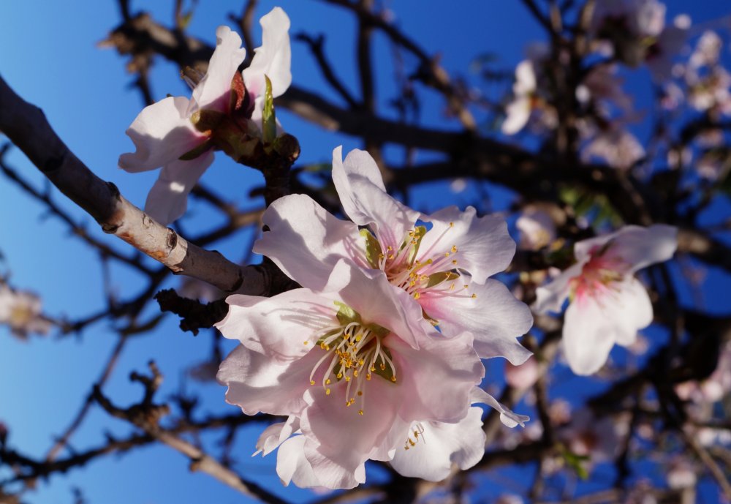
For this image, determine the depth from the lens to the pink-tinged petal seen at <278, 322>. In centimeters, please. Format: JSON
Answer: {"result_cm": 8.9}
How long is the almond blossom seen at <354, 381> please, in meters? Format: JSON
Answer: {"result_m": 0.039}
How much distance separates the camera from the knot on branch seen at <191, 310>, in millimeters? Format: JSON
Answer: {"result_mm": 84}
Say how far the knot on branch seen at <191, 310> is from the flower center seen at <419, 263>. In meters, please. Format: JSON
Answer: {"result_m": 0.032}
